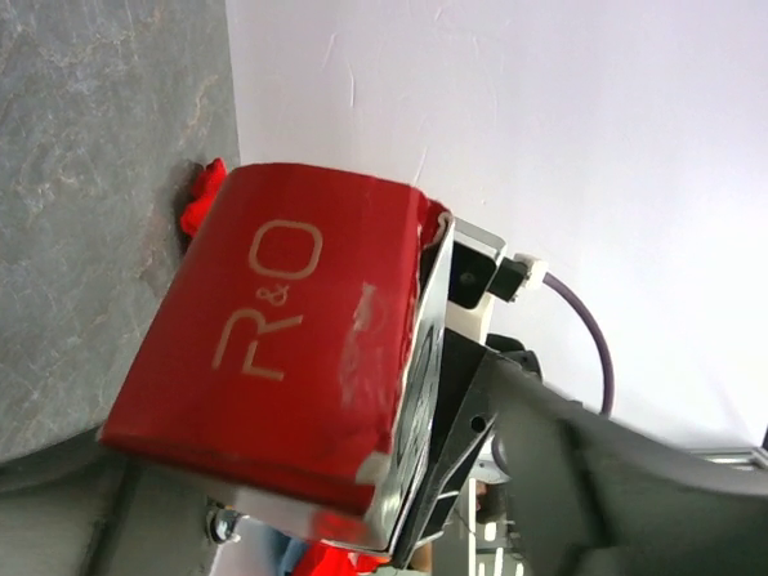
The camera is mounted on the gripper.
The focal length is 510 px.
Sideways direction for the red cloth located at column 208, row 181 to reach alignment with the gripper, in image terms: right.
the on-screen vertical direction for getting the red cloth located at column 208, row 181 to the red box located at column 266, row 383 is down
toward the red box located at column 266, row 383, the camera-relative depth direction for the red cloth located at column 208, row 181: closer
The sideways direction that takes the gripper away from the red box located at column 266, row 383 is right.
